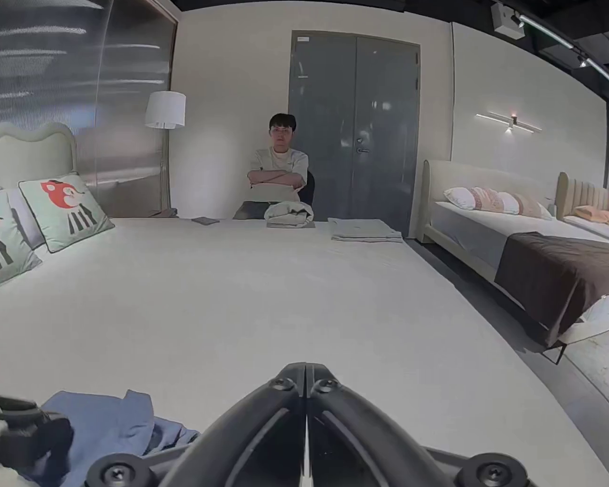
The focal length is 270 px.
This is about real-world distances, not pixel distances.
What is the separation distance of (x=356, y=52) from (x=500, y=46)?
2.010m

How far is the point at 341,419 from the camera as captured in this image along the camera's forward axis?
71mm

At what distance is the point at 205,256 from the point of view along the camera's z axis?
83.7 cm

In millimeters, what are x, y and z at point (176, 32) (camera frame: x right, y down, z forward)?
(-1511, -2467, 2278)

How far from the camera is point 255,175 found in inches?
69.97

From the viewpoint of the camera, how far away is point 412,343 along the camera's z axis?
44.1cm

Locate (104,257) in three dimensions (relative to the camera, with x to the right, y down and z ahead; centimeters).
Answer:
(-71.1, 4.5, 78.2)

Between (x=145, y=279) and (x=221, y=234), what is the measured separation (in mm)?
467

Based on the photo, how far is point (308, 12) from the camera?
7.375 ft

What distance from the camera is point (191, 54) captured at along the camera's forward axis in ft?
7.802

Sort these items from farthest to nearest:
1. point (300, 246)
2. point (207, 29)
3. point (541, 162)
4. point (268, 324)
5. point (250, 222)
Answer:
point (541, 162)
point (207, 29)
point (250, 222)
point (300, 246)
point (268, 324)

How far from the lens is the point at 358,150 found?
2.726m

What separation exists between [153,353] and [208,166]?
2663mm

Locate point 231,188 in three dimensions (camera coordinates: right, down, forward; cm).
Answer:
(-78.8, -59.4, 279.4)

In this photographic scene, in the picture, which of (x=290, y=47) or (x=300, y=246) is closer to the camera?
(x=300, y=246)

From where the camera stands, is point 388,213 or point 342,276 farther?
point 388,213

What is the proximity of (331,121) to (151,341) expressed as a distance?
106.82 inches

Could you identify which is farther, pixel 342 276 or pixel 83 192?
pixel 83 192

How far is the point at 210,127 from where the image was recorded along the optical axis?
2608 millimetres

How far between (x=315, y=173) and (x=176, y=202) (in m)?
1.582

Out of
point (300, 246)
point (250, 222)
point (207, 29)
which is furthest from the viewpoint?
point (207, 29)

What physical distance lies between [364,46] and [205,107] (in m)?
1.844

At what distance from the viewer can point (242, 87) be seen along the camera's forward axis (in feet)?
8.232
